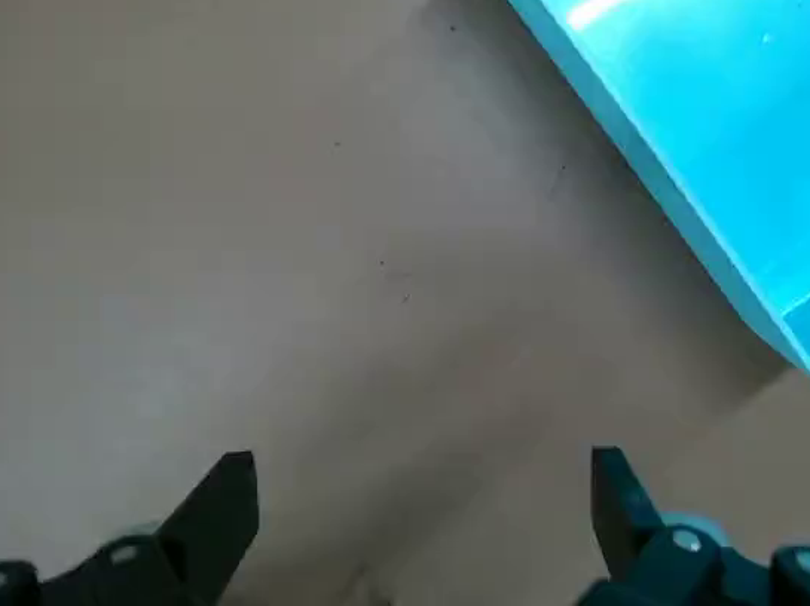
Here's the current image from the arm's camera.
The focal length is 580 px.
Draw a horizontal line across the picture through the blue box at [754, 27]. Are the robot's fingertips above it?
no

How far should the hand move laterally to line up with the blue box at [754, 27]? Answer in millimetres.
right 188 millimetres

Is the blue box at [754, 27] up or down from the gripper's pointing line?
up

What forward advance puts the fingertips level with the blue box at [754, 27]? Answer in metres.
~0.217 metres

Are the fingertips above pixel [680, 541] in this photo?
yes

